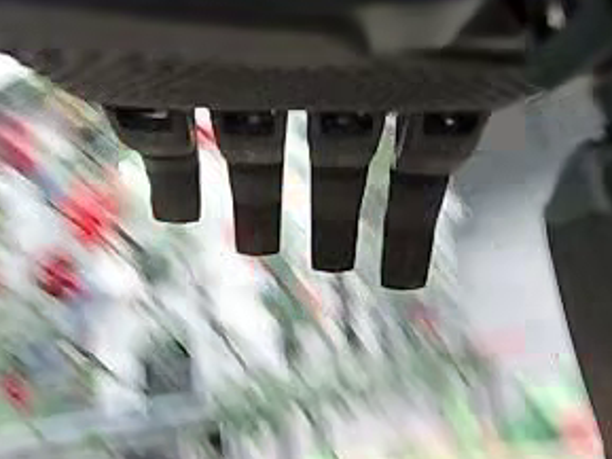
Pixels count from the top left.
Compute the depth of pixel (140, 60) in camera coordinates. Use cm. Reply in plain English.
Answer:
7 cm or so.
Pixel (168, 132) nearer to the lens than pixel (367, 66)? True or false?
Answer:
False
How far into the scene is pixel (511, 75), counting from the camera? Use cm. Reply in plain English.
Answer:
About 7 cm from the camera.
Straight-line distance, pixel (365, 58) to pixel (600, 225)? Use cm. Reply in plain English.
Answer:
Around 3 cm.
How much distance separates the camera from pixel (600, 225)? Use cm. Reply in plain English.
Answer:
That's 7 cm.
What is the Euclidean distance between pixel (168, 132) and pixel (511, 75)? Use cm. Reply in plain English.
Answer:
Best guess: 7 cm.
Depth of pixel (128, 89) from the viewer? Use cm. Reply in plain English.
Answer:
Roughly 8 cm from the viewpoint.
